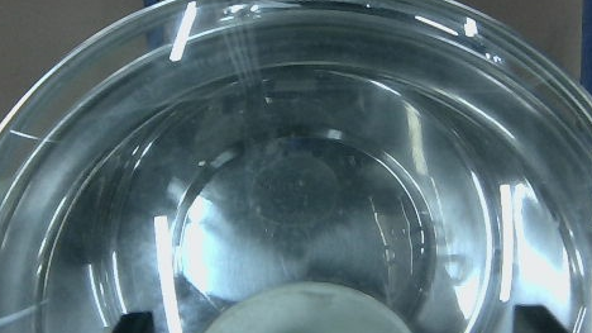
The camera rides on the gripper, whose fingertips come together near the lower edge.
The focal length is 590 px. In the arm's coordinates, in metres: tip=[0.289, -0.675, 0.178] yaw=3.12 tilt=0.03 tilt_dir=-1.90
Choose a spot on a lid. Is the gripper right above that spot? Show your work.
Lid: pixel (301, 189)
Where the gripper would land: (329, 320)
Offset right in the image ≈ -0.004 m
Offset up in the image ≈ 0.010 m
Image right, in the arm's axes = (cos(yaw), sin(yaw)) = (cos(3.12), sin(3.12)) = (-1.000, 0.022)
Image up, in the arm's axes = (-sin(yaw), cos(yaw)) = (-0.022, -1.000)
Move = offset right · image right + offset up · image up = -0.004 · (-1.000, 0.022) + 0.010 · (-0.022, -1.000) = (0.004, -0.010) m
New position = tip + move = (0.289, -0.675) + (0.004, -0.010) = (0.293, -0.685) m
Length of the move = √(0.004² + (-0.010)²) = 0.011 m
Lined up (within 0.02 m)? 0.011 < 0.02, so yes
